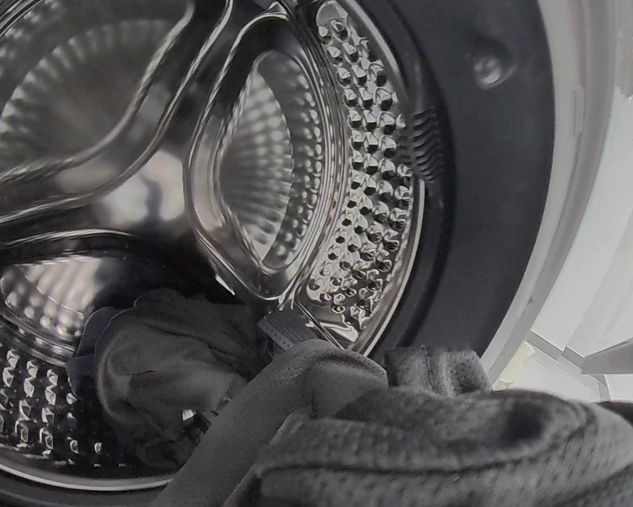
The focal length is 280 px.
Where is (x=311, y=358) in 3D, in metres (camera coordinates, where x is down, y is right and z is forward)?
(0.046, -0.002, 0.118)

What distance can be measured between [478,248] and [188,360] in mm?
207

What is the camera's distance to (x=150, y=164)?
0.242 meters

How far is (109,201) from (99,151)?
0.163 ft

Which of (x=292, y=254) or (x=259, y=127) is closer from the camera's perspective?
(x=259, y=127)

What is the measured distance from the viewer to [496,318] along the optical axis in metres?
0.128

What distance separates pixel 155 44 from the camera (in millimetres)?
210

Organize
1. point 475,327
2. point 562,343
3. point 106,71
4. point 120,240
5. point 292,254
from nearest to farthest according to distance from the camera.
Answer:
point 475,327
point 106,71
point 120,240
point 292,254
point 562,343

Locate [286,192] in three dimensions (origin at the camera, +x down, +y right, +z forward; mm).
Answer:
(-84, -41, 383)

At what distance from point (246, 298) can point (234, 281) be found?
0.116 feet

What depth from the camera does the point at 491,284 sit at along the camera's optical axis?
127 mm

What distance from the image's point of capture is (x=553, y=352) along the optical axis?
1652mm

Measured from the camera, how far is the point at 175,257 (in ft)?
1.026

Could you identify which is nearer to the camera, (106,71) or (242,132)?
(106,71)

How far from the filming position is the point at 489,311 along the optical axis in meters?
0.131

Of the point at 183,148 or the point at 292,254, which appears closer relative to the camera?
the point at 183,148

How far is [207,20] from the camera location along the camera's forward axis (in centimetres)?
22.5

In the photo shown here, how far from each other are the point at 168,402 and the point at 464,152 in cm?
23.9

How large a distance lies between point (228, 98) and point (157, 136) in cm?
8.4

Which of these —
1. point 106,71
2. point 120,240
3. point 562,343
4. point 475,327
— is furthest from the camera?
point 562,343

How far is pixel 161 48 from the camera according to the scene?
214mm

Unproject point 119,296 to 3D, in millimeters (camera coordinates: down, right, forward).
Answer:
(49, -236, 292)

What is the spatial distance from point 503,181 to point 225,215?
0.951 feet
